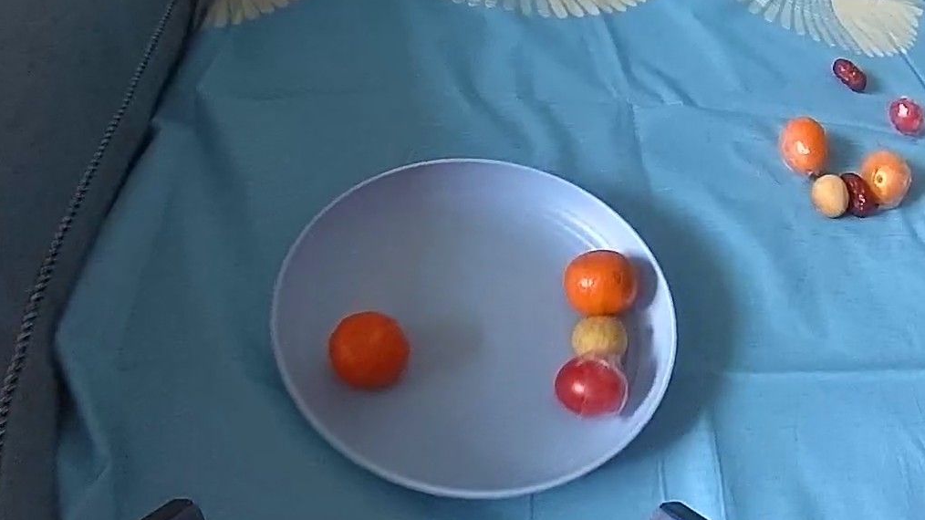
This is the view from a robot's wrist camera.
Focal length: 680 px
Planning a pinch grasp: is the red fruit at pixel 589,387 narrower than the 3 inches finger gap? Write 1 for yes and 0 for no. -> 1
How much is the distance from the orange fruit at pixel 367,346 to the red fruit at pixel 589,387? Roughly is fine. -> They're about 4 inches apart.
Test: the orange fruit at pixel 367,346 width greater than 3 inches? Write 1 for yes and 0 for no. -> 0
